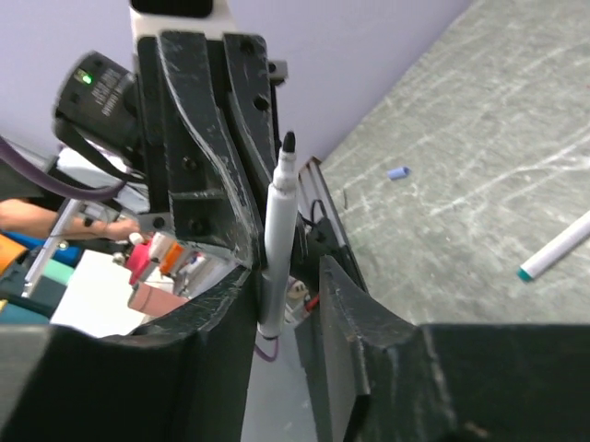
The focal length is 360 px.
Query: Between pixel (x=268, y=320) and pixel (x=466, y=318), which is nearer the lens?
Result: Pixel (x=268, y=320)
Query: Between pixel (x=230, y=240) and pixel (x=443, y=164), which is nearer the lens?
Result: Pixel (x=230, y=240)
Query: Between pixel (x=6, y=314) and pixel (x=359, y=199), which is nearer the lens?
Result: Pixel (x=359, y=199)
Query: the depth at pixel (x=335, y=235)?
Result: About 56.4 cm
Query: Could you work out the distance between pixel (x=6, y=314) and pixel (x=335, y=235)?
Result: About 242.0 cm
Query: how far is it pixel (x=359, y=199) to pixel (x=466, y=318)
Result: About 26.8 cm
